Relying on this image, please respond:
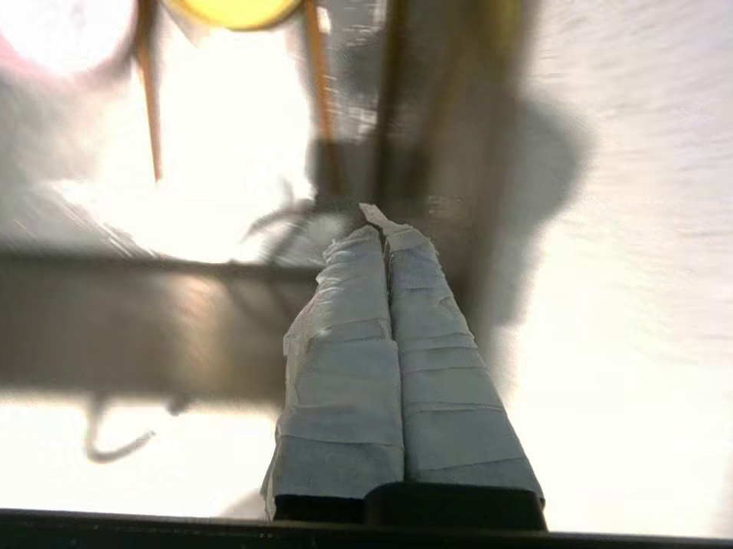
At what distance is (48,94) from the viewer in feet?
1.156

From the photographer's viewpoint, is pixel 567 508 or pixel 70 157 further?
pixel 70 157

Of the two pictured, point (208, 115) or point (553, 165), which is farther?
point (208, 115)

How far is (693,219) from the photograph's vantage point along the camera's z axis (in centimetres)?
22.7

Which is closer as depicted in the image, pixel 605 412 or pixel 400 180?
pixel 605 412

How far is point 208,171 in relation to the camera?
38.1 centimetres

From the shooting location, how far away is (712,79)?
21.6 centimetres

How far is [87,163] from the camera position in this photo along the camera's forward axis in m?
0.369

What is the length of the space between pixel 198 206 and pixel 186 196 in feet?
0.038

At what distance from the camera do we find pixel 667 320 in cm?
23.5

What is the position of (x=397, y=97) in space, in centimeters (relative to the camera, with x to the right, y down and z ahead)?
(2.3, -13.3, 37.1)

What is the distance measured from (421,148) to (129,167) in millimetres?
226

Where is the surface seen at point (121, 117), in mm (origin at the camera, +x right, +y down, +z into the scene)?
(-189, -121, 366)

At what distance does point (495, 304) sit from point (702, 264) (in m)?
0.100

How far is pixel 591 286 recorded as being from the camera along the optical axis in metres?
0.224

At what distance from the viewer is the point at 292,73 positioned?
0.378 metres

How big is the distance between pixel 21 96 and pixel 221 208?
0.557 feet

